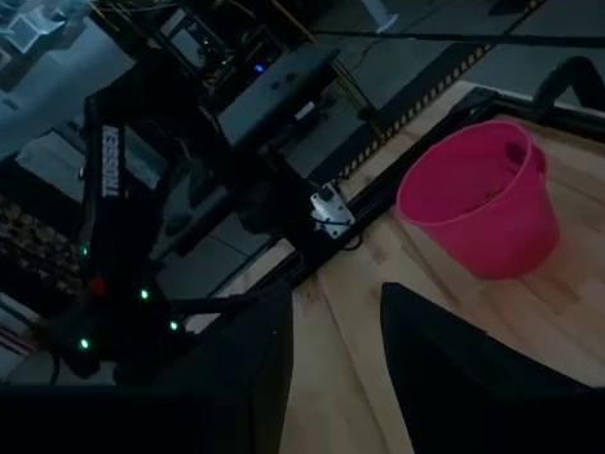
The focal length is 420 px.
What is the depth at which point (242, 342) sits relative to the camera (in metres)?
0.071

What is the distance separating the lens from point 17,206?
3.444 meters

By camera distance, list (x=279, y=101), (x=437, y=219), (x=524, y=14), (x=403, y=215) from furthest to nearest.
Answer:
1. (x=524, y=14)
2. (x=279, y=101)
3. (x=437, y=219)
4. (x=403, y=215)

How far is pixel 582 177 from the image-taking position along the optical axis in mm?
465

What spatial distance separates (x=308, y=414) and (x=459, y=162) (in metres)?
0.353

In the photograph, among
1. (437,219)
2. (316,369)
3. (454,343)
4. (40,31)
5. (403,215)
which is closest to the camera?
(454,343)

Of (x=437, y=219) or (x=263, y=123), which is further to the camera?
(x=263, y=123)

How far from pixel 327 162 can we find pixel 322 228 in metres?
2.376

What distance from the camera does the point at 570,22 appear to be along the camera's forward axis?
2.264m

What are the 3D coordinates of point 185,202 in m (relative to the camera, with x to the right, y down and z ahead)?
(-0.372, -0.078, 1.335)

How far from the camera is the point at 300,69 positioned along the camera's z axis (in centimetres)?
118.1

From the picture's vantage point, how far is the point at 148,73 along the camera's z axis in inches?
21.41

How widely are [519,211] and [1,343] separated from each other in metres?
5.446

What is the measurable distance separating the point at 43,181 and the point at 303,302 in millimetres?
3796

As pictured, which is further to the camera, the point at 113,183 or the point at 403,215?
the point at 113,183

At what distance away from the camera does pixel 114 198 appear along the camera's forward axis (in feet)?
1.621

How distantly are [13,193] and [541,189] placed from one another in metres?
4.011

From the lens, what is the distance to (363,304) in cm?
57.7

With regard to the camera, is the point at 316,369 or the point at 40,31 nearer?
the point at 316,369

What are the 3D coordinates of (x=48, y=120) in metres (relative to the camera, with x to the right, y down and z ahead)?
(-2.934, -1.224, 4.794)

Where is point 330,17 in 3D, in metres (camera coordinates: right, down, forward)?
(0.335, -2.528, 5.045)

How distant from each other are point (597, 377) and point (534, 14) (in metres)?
2.941

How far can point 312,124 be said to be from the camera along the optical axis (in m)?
3.834
